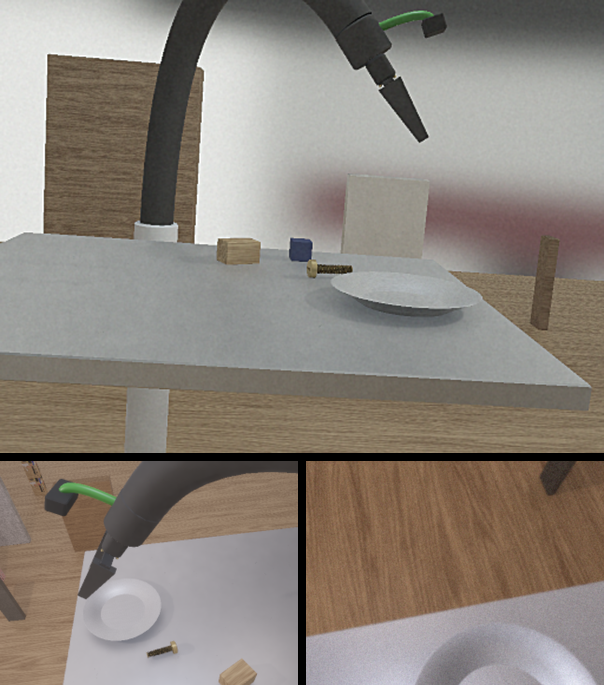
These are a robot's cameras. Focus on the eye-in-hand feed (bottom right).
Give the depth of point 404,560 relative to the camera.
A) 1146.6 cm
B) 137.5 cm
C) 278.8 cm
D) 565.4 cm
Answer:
B
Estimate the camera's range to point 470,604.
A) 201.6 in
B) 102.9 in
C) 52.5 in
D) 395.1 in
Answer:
C
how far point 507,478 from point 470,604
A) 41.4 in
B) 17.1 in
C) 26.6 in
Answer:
C
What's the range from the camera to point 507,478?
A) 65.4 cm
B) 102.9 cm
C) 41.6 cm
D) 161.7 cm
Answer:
D
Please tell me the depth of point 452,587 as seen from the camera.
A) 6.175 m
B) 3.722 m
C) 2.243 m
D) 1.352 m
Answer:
D
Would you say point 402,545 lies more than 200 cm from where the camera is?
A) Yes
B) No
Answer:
B
